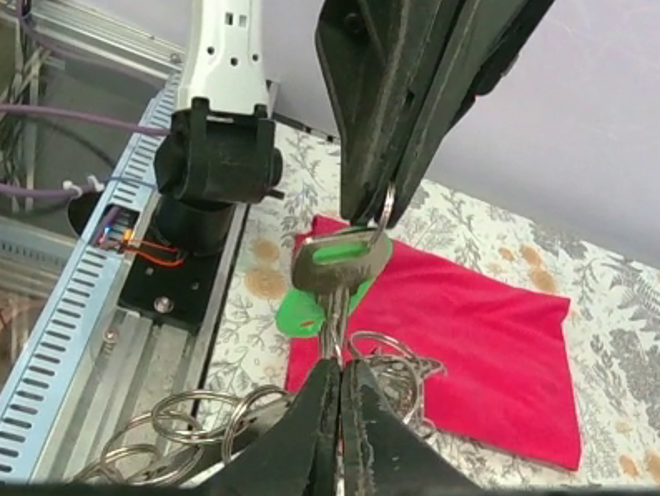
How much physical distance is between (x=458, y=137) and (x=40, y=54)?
50.2 cm

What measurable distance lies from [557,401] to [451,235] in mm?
234

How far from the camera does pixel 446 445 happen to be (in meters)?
0.556

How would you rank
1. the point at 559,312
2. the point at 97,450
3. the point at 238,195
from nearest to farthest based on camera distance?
the point at 97,450
the point at 238,195
the point at 559,312

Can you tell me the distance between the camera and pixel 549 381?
63.1 cm

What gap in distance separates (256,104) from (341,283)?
36.3 cm

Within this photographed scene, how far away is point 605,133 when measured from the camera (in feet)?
2.736

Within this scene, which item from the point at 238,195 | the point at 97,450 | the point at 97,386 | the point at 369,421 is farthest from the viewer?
the point at 238,195

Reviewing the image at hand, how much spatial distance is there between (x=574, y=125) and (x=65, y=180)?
0.605 metres

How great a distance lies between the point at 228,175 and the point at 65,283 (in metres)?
0.162

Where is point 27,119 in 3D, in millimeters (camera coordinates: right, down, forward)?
(-291, -123, 639)

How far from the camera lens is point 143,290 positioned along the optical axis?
1.778 feet

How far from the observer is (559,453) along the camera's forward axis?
578 mm

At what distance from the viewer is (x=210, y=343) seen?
1.780 feet

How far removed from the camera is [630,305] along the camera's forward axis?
2.648 feet

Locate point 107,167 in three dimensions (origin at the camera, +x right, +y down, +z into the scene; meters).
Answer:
(-0.214, -0.077, 0.637)

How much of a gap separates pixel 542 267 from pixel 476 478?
32.9cm

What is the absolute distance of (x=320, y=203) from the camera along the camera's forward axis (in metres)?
0.714

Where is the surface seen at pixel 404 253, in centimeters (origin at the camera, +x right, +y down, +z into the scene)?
(7.8, 0.7, 68.0)

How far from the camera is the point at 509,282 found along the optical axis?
74.5 centimetres

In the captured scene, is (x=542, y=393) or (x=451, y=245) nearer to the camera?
(x=542, y=393)

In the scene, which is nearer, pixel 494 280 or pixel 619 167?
pixel 494 280
